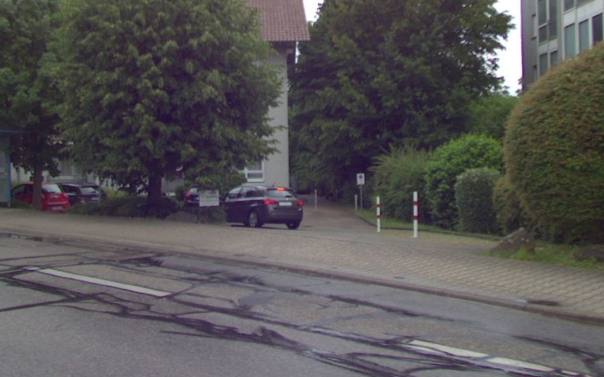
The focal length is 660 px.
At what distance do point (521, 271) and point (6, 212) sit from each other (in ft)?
59.7

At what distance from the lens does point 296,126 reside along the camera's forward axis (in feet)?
123

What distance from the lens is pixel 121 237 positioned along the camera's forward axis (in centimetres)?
1463

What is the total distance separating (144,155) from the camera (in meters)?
15.8

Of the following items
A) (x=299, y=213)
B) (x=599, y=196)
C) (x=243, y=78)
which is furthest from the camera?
(x=299, y=213)

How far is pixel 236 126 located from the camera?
17266mm

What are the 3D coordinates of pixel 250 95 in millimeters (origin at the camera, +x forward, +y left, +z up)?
(16896, 1354, 2359)

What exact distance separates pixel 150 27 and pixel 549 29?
23010 millimetres

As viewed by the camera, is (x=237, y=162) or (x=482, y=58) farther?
(x=482, y=58)

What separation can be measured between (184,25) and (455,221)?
10693 mm

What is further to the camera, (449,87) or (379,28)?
(379,28)

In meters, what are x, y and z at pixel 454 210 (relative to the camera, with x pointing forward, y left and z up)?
(21.79, -4.87, -0.68)

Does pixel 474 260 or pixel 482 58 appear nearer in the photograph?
pixel 474 260

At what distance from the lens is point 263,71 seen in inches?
735

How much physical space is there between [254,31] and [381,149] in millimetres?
15519

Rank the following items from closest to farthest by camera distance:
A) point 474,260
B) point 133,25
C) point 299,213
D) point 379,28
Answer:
point 474,260
point 133,25
point 299,213
point 379,28

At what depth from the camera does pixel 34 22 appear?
19869mm

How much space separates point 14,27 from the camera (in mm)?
19502

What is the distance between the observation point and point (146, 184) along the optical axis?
16.3 meters

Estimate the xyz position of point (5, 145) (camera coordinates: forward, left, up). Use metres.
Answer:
(21.56, 10.15, 1.43)

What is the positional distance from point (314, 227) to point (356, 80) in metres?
12.8

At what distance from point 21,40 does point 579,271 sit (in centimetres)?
1656

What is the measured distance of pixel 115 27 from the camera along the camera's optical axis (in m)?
15.2
